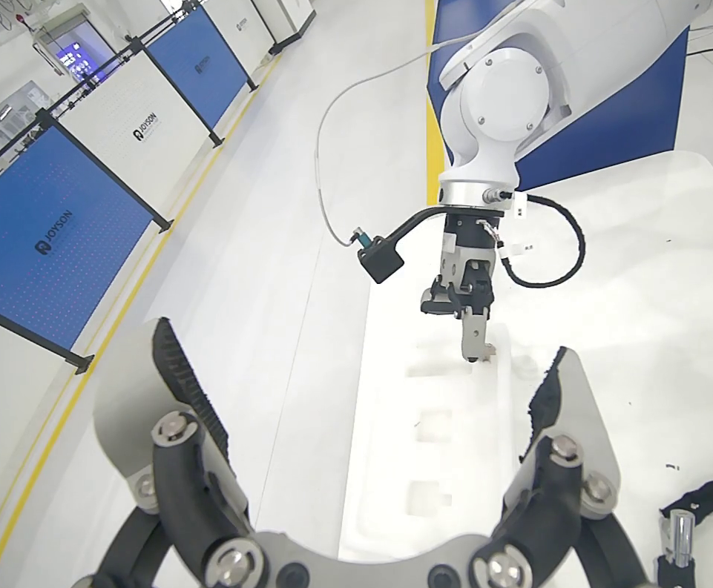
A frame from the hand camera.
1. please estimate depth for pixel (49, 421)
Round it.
228 cm
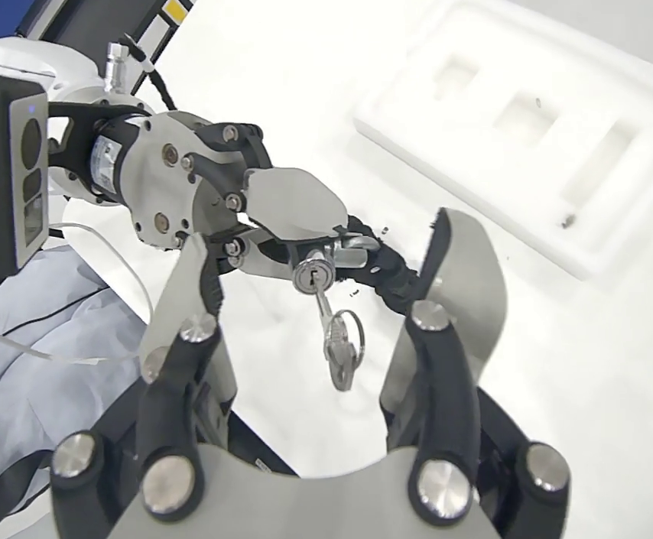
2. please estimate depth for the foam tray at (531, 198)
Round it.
36 cm
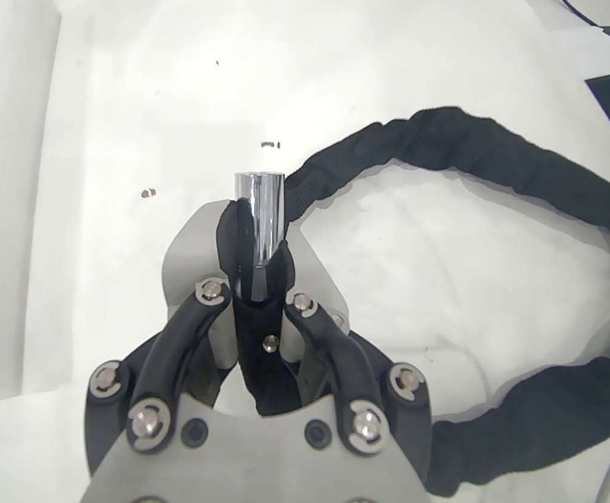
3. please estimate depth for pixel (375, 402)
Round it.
7 cm
